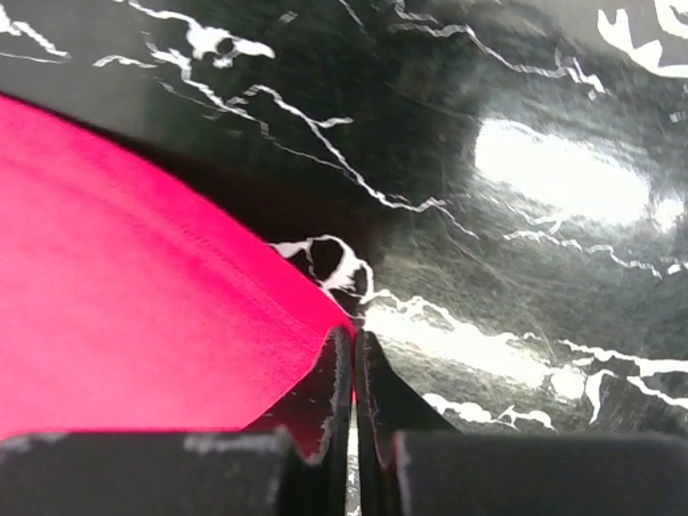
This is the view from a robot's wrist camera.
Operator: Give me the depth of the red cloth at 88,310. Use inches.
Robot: 8.2 inches
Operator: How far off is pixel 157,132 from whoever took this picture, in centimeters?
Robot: 18.0 centimeters
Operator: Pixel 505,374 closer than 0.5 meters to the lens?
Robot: Yes
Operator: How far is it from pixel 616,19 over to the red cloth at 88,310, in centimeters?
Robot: 21.0 centimeters
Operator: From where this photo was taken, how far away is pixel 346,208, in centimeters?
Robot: 18.0 centimeters
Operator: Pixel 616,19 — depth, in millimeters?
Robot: 149 millimeters
